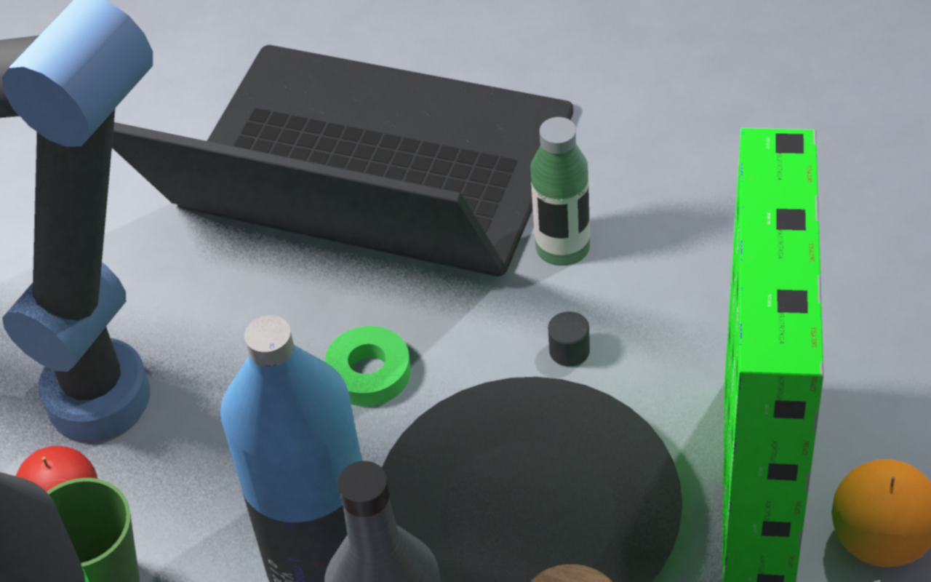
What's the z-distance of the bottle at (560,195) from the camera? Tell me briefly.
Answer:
Depth: 1.54 meters.
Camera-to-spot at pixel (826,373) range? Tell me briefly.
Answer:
I'd say 1.51 meters.
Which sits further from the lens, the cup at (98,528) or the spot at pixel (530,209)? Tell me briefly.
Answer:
The spot at pixel (530,209).
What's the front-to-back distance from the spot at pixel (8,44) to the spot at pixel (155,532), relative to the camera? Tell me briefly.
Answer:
My estimate is 0.26 meters.
